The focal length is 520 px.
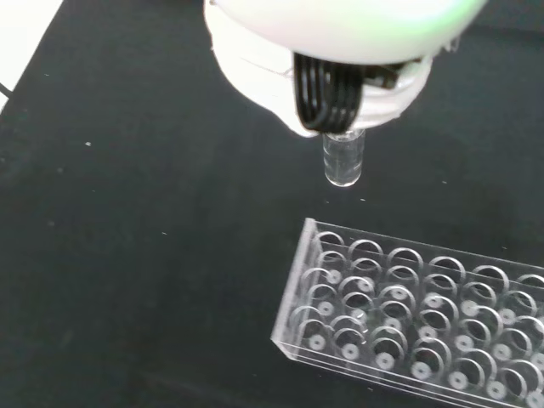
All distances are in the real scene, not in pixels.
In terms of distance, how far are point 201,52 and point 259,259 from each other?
0.218 m

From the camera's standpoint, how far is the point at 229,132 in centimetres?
45.4

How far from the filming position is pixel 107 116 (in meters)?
0.482

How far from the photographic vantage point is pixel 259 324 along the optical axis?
14.99 inches

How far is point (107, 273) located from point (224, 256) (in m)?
0.096

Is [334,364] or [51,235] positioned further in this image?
[51,235]

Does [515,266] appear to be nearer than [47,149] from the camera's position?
Yes

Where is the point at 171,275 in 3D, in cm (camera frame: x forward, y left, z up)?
(40.7, 8.1, -5.6)

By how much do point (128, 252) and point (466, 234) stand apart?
262 millimetres

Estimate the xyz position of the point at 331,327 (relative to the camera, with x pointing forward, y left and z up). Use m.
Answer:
(0.369, -0.040, -0.087)

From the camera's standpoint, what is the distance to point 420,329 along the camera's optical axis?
1.179ft

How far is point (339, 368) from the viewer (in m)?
0.359

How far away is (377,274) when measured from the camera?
37.9 cm

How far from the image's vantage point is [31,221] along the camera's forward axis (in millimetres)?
447

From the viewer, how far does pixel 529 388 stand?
1.100 ft

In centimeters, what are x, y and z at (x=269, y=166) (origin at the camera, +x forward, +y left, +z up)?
(43.4, 0.5, 3.2)

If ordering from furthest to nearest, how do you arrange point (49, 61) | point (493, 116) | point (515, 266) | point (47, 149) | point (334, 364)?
point (49, 61)
point (47, 149)
point (493, 116)
point (334, 364)
point (515, 266)

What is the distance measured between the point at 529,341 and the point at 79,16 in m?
0.505

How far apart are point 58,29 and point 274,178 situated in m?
0.294

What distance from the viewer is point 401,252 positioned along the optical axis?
0.333 meters

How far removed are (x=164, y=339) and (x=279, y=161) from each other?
16.8 cm

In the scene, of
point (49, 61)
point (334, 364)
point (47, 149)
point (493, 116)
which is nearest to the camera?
point (334, 364)

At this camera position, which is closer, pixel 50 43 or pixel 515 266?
pixel 515 266
